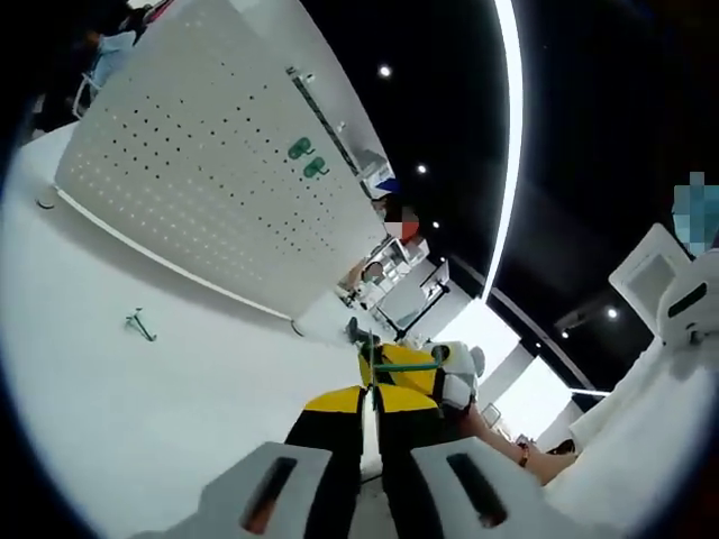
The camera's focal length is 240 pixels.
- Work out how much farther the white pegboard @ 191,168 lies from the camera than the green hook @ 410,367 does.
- 13.7cm
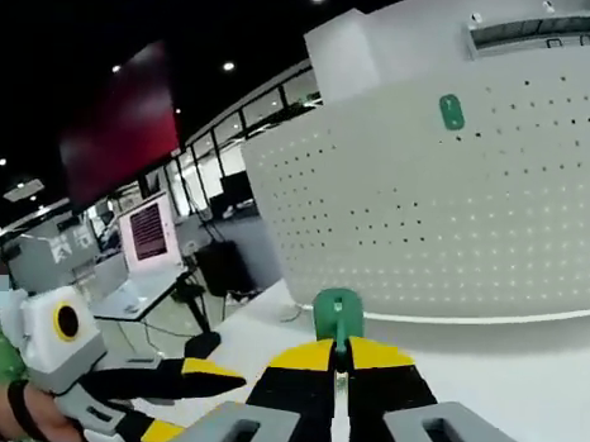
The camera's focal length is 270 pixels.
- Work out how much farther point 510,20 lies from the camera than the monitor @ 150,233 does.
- 26.0cm
